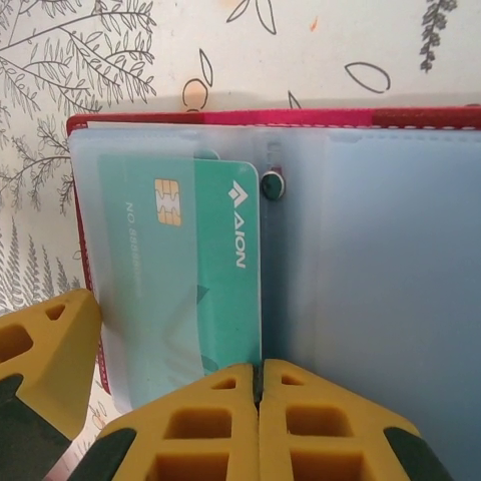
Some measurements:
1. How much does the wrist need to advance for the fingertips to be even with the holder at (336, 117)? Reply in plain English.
Counting only the direction the gripper points, the holder at (336, 117) is ahead of the jaw tips by 1.2 centimetres.
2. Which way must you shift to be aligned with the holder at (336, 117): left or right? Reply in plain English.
With the gripper as reference, the holder at (336, 117) sits to the right.
